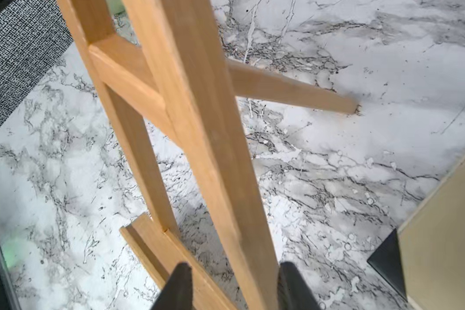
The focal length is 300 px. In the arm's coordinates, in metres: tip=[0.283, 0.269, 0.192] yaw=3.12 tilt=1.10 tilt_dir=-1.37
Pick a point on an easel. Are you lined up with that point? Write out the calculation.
Easel: at (173, 81)
Going straight down, the gripper lands at: (266, 291)
Offset right in the picture ≈ 0.001 m
Offset up in the picture ≈ 0.039 m
Picture right, in the arm's axes = (cos(yaw), sin(yaw)) = (cos(3.12), sin(3.12)) = (-1.000, 0.022)
Picture up, in the arm's axes = (-sin(yaw), cos(yaw)) = (-0.022, -1.000)
Move = offset right · picture right + offset up · picture up = 0.001 · (-1.000, 0.022) + 0.039 · (-0.022, -1.000) = (-0.002, -0.039) m
Goal = tip + move = (0.283, 0.269) + (-0.002, -0.039) = (0.281, 0.230) m
Distance to move = √((-0.002)² + (-0.039)²) = 0.039 m
Lined up (within 0.02 m)? 0.039 ≥ 0.02, so no
